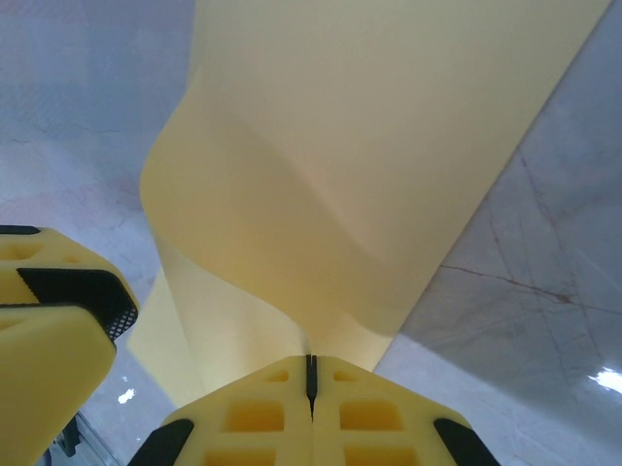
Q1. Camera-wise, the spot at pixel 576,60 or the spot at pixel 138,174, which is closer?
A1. The spot at pixel 576,60

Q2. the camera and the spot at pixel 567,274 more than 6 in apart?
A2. No

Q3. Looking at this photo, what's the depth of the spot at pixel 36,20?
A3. 6.8 in

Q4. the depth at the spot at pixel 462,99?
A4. 3.0 in

